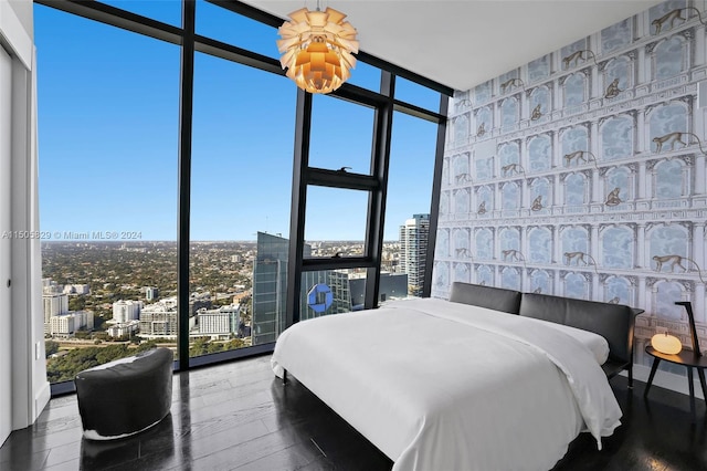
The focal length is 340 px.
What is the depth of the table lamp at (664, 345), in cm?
239.8
